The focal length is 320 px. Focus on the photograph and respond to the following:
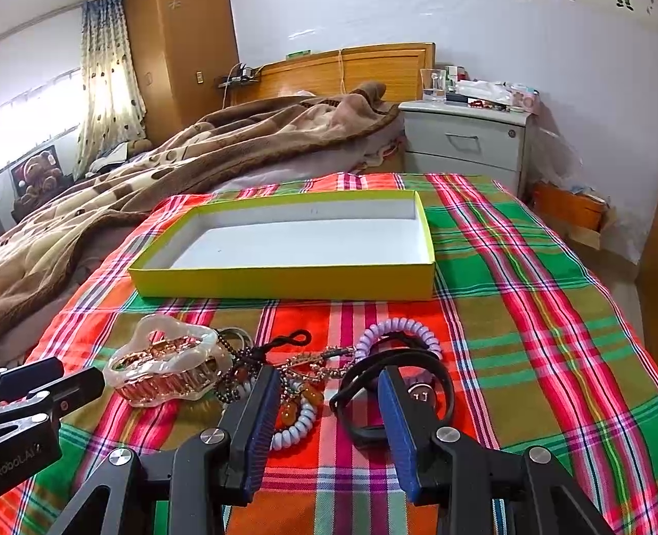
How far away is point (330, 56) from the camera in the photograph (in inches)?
53.62

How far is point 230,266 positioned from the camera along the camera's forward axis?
0.301 meters

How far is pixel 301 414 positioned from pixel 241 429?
0.299 feet

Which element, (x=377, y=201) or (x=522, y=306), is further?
(x=377, y=201)

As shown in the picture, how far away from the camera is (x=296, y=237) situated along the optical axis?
1.098ft

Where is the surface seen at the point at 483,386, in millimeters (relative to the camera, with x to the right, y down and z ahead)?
(94, 70, 164)

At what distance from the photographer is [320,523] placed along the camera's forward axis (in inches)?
4.23

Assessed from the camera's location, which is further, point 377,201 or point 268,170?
point 268,170

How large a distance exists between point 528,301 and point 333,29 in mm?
1784

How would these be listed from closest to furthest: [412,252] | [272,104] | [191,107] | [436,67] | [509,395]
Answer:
[509,395], [412,252], [436,67], [272,104], [191,107]

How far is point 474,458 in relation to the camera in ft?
0.199

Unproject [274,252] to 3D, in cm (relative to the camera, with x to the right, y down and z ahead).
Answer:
(-5.4, -1.6, 31.4)

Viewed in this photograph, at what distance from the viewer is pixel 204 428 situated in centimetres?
15.8

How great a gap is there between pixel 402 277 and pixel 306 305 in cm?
7.6

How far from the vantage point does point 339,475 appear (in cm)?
12.9

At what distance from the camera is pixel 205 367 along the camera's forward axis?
16.9 cm

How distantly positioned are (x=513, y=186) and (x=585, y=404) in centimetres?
83.8
